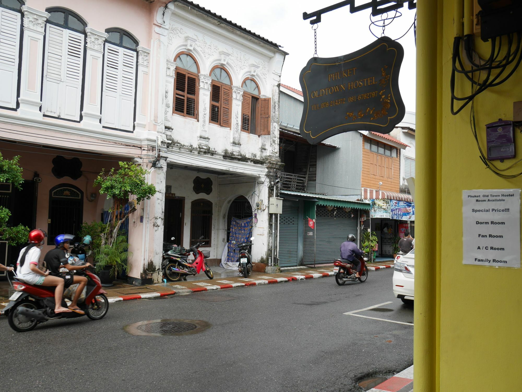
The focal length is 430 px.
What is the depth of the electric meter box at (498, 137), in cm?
273.8
